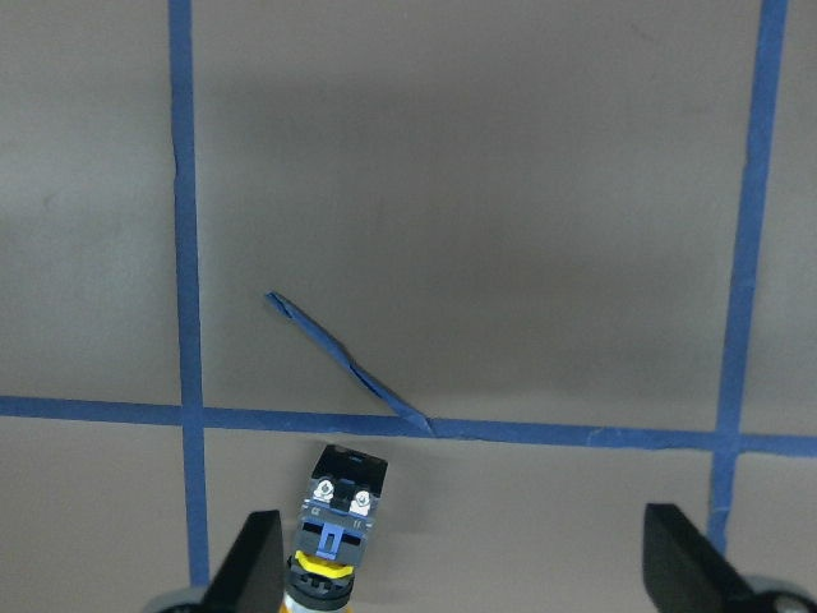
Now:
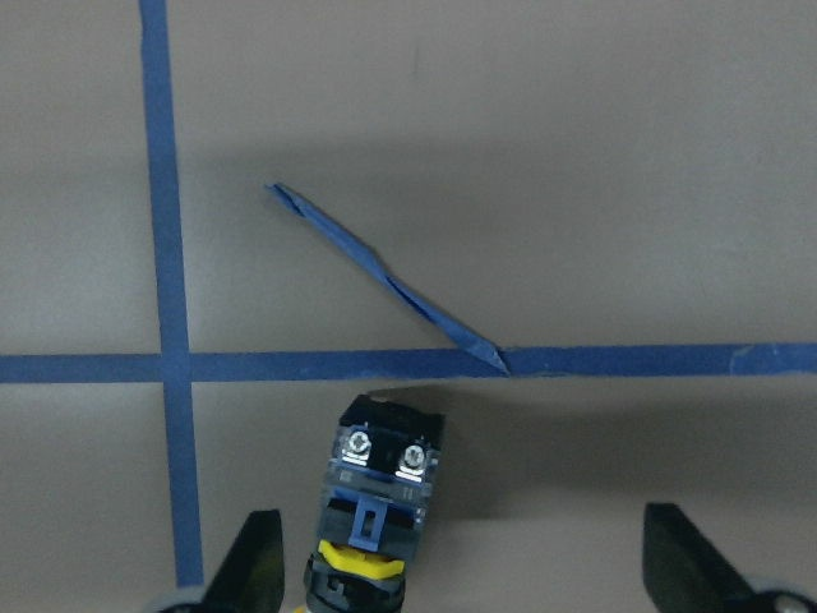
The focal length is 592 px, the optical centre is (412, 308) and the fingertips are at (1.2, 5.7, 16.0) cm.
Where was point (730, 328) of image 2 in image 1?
[589, 416]
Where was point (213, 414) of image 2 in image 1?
[219, 450]
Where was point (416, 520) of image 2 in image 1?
[362, 540]
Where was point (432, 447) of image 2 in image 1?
[375, 495]
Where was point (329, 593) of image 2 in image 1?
[302, 583]
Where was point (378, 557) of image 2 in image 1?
[335, 563]
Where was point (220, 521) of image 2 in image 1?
[222, 527]
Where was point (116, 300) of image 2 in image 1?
[148, 366]
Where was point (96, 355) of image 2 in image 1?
[132, 404]
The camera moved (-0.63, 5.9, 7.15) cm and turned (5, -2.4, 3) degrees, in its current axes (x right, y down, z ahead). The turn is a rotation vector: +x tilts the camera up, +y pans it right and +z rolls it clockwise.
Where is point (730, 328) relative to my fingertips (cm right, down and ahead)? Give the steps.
Same point in image 1: (589, 416)
Lens distortion: small
Corrected for the turn = (589, 416) rotated by (-5, 2.4, -3) degrees = (627, 462)
Shift in y = 462 - 328 = 134 px
Pixels from centre = 462 - 308 = 154 px
Depth = (focal length * move down - pixels from centre * move ahead) / shift = (592 * 5.9 - 154 * 7.15) / 134 = (3492.8 - 1101.1) / 134 = 2391.7 / 134 = 17.8 cm
Right of the camera = (x - centre x) * depth / focal length = (730 - 412) * 17.8 / 592 = 9.6 cm
Down from the camera = (y - centre y) * depth / focal length = (328 - 308) * 17.8 / 592 = 0.6 cm
Offset = (right, down, depth) - fingertips = (9.6, 0.6, 17.8) - (1.2, 5.7, 16.0) = (8.4, -5.1, 1.8) cm
If I closed now, would that point be between the fingertips? no
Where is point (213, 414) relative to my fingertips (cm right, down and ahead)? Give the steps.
Same point in image 1: (219, 450)
Lens distortion: small
Corrected for the turn = (219, 450) rotated by (-5, 2.4, -3) degrees = (251, 513)
Shift in y = 513 - 414 = 99 px
Pixels from centre = 513 - 308 = 205 px
Depth = (focal length * move down - pixels from centre * move ahead) / shift = (592 * 5.9 - 205 * 7.15) / 99 = (3492.8 - 1465.75) / 99 = 2027.05 / 99 = 20.5 cm
Right of the camera = (x - centre x) * depth / focal length = (213 - 412) * 20.5 / 592 = -6.9 cm
Down from the camera = (y - centre y) * depth / focal length = (414 - 308) * 20.5 / 592 = 3.7 cm
Offset = (right, down, depth) - fingertips = (-6.9, 3.7, 20.5) - (1.2, 5.7, 16.0) = (-8.1, -2.0, 4.5) cm
If I closed now, would that point be between the fingertips? no
